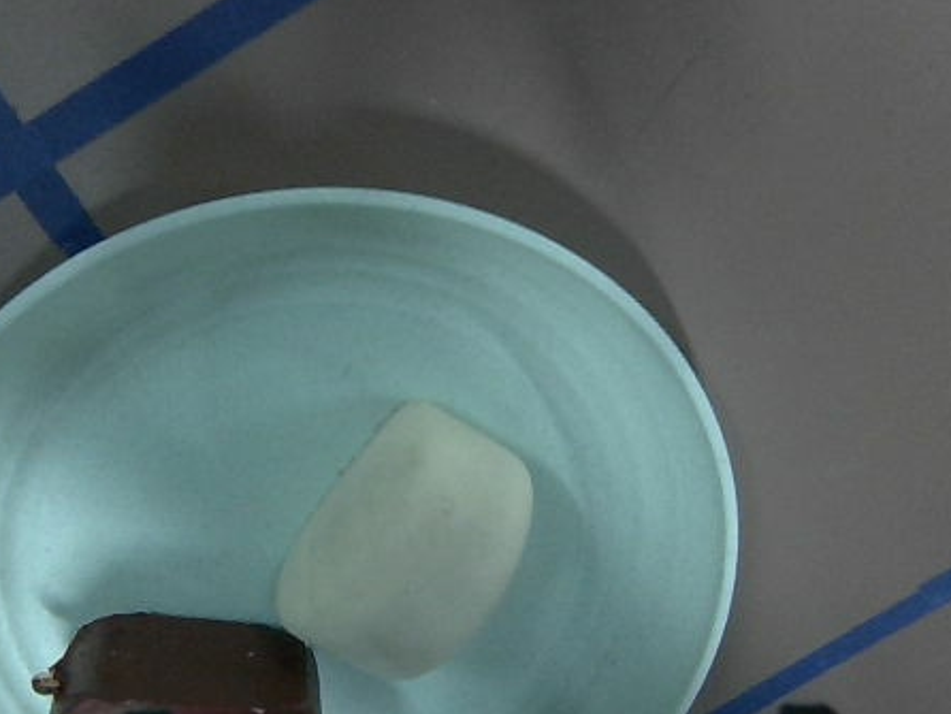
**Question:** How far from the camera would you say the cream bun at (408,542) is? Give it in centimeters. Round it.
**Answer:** 23 cm

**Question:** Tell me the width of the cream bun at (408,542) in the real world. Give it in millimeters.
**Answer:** 48 mm

